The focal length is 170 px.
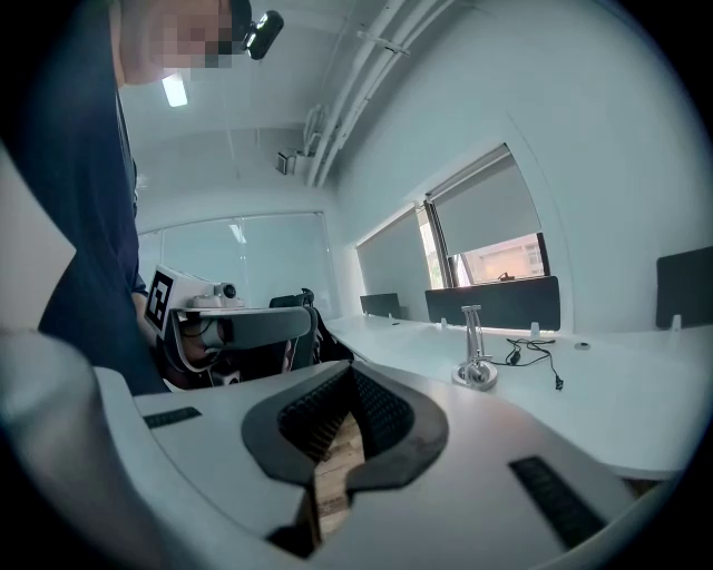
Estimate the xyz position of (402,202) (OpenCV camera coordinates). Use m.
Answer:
(0.427, -0.680, 1.366)

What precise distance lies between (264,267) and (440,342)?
6.903ft

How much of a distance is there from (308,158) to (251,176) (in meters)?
0.91

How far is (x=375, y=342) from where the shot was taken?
3.489 ft

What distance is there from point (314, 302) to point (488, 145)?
7.713ft

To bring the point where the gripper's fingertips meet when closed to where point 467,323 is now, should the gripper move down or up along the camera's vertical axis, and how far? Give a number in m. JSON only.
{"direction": "down", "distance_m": 0.083}

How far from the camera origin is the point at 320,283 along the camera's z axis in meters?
2.32

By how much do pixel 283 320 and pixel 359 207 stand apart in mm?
2123

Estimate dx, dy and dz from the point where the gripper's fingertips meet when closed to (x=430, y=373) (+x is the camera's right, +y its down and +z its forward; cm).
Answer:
(30.2, 30.9, 45.8)

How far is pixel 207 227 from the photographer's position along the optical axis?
1780mm

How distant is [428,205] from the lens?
1.31 meters

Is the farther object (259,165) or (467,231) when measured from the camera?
(259,165)

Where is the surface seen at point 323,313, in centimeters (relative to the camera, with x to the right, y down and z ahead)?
(-41.8, 46.8, 227.2)

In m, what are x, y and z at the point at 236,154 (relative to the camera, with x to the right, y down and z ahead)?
(-1.850, -1.984, 1.961)

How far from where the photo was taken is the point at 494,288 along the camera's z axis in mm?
714

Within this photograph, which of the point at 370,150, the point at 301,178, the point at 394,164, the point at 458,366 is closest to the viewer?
the point at 458,366

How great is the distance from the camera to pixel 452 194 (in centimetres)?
109.1

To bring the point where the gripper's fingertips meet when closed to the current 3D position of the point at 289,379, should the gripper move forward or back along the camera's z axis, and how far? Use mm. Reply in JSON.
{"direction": "back", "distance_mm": 24}

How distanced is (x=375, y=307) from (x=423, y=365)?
1.27m

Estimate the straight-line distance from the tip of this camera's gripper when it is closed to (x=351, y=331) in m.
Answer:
1.42

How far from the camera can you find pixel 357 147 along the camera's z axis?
1833 millimetres

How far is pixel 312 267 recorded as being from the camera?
230.6 cm

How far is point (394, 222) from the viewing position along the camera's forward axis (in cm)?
167.9

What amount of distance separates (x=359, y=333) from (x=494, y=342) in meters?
0.97

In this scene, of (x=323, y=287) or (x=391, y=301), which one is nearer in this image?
(x=391, y=301)

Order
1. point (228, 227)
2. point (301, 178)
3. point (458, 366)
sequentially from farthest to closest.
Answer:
point (301, 178), point (228, 227), point (458, 366)
